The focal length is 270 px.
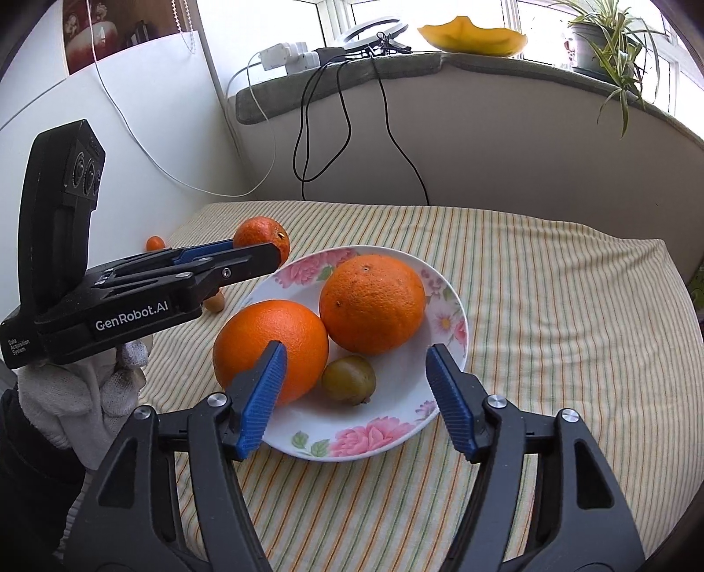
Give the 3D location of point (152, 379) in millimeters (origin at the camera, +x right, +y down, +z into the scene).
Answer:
(-210, 107, 211)

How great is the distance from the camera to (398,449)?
0.476 ft

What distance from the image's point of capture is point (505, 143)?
339mm

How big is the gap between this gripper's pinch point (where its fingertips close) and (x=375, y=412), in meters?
0.053

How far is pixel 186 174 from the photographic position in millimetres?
440

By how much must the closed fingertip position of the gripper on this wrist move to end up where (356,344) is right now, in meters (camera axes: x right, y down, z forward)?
(0.000, 0.005, 0.037)

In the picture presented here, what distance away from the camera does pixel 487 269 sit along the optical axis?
23.9 cm

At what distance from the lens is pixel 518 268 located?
231mm

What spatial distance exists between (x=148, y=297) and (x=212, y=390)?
0.500ft

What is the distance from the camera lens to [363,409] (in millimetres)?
159

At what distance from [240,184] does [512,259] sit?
58.9cm

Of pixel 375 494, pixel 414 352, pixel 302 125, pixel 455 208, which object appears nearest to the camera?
pixel 375 494

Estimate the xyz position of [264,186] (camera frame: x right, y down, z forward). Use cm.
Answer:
(-20.5, -21.0, 57.2)

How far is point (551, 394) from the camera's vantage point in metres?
0.142

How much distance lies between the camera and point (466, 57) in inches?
10.61

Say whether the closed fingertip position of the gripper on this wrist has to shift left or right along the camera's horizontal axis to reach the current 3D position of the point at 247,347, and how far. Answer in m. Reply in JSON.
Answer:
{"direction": "left", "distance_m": 0.059}

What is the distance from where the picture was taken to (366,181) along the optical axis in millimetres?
481

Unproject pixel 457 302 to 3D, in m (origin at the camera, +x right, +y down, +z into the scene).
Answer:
(0.073, 0.017, 0.181)

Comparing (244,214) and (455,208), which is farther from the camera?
(244,214)

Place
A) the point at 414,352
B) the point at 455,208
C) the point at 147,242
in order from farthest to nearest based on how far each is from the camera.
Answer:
the point at 147,242 > the point at 455,208 > the point at 414,352

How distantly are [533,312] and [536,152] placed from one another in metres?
0.297

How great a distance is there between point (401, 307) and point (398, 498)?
0.121 meters

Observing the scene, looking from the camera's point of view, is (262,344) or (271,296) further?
(271,296)

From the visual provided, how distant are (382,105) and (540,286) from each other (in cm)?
34.8

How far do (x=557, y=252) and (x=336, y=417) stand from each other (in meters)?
0.268

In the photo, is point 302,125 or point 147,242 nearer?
point 147,242

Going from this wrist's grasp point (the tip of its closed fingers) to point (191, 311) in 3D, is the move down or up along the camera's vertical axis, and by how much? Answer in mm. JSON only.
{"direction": "up", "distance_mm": 23}
